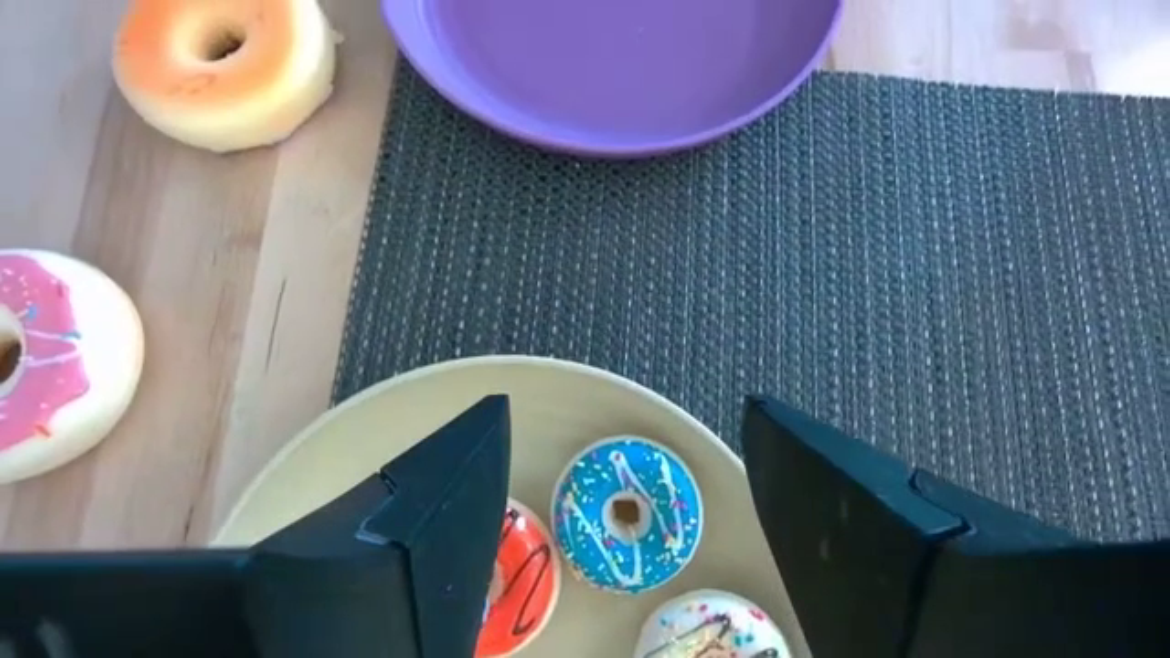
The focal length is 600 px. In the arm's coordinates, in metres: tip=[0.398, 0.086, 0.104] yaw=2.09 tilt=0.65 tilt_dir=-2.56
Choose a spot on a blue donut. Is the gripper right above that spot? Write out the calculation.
Blue donut: at (627, 499)
Spot straight below the gripper: (624, 466)
Gap right in the picture ≈ 0.001 m
Gap up in the picture ≈ -0.010 m
Picture right, in the arm's axes = (cos(yaw), sin(yaw)) = (cos(2.09), sin(2.09)) = (-0.496, 0.868)
Picture up, in the arm's axes = (-sin(yaw), cos(yaw)) = (-0.868, -0.496)
Move = gap right × picture right + gap up × picture up = 0.001 × (-0.496, 0.868) + (-0.010) × (-0.868, -0.496) = (0.008, 0.006) m
Goal = tip + move = (0.398, 0.086) + (0.008, 0.006) = (0.406, 0.092) m
Length of the move = √(0.008² + 0.006²) = 0.010 m
Lined up (within 0.02 m)? 0.010 < 0.02, so yes
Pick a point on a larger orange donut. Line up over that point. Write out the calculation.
Larger orange donut: at (525, 583)
Spot straight below the gripper: (624, 466)
Gap right in the picture ≈ -0.031 m
Gap up in the picture ≈ -0.036 m
Picture right, in the arm's axes = (cos(yaw), sin(yaw)) = (cos(2.09), sin(2.09)) = (-0.496, 0.868)
Picture up, in the arm's axes = (-sin(yaw), cos(yaw)) = (-0.868, -0.496)
Move = gap right × picture right + gap up × picture up = -0.031 × (-0.496, 0.868) + (-0.036) × (-0.868, -0.496) = (0.047, -0.009) m
Goal = tip + move = (0.398, 0.086) + (0.047, -0.009) = (0.445, 0.077) m
Length of the move = √(0.047² + (-0.009)²) = 0.048 m
Lined up before the move (within 0.02 m)? 0.048 ≥ 0.02, so no
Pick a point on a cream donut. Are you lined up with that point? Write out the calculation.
Cream donut: at (70, 326)
Spot straight below the gripper: (624, 466)
Gap right in the picture ≈ -0.188 m
Gap up in the picture ≈ 0.044 m
Picture right, in the arm's axes = (cos(yaw), sin(yaw)) = (cos(2.09), sin(2.09)) = (-0.496, 0.868)
Picture up, in the arm's axes = (-sin(yaw), cos(yaw)) = (-0.868, -0.496)
Move = gap right × picture right + gap up × picture up = -0.188 × (-0.496, 0.868) + 0.044 × (-0.868, -0.496) = (0.055, -0.185) m
Goal = tip + move = (0.398, 0.086) + (0.055, -0.185) = (0.453, -0.099) m
Length of the move = √(0.055² + (-0.185)²) = 0.193 m
Lined up (within 0.02 m)? 0.193 ≥ 0.02, so no
